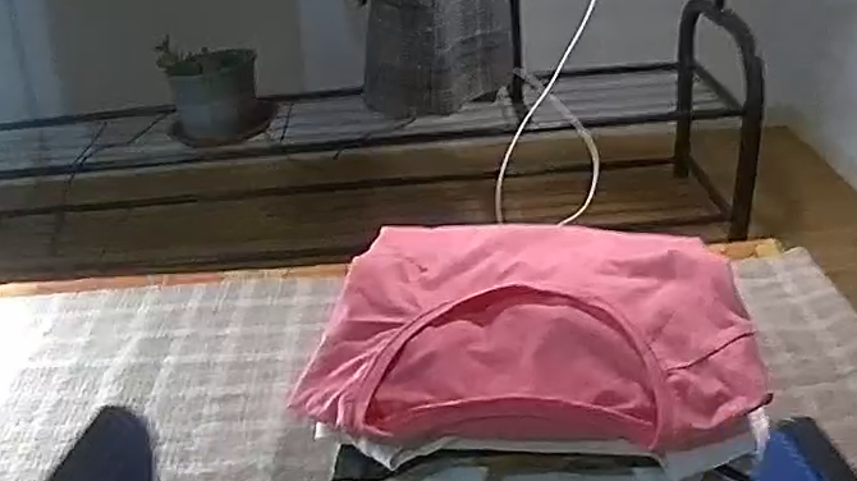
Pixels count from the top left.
Comparing the black metal rack near (317, 126) with the pink garment near (495, 333), the object at greater depth is the black metal rack.
The longest measurement of the pink garment near (495, 333) is around 10.0 in.
The potted plant near (211, 85) has a depth from the camera of 44.8 in.
